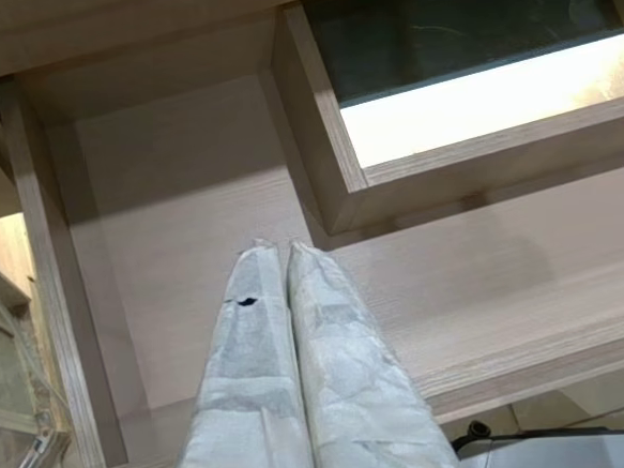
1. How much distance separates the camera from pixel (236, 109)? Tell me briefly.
The distance from the camera to pixel (236, 109) is 741 millimetres.
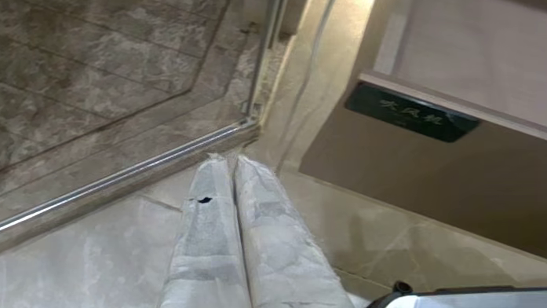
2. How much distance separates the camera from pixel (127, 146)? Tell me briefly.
The distance from the camera to pixel (127, 146) is 523 millimetres.
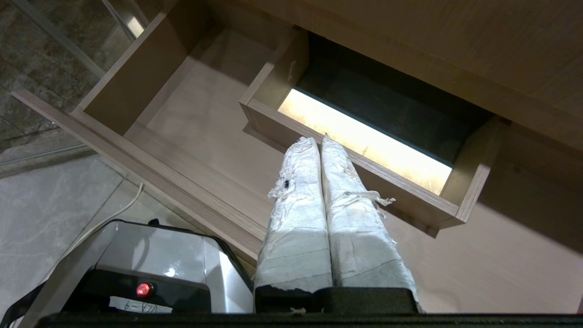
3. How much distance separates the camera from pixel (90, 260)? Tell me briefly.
The distance from the camera to pixel (90, 260) is 569 millimetres.
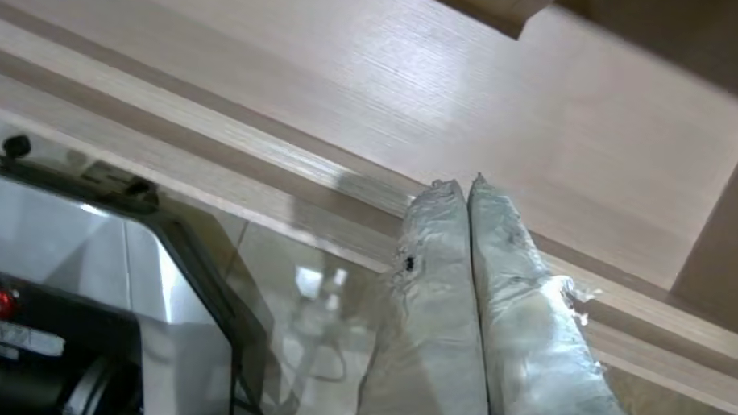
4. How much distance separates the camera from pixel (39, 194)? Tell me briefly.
The distance from the camera to pixel (39, 194) is 499 millimetres.
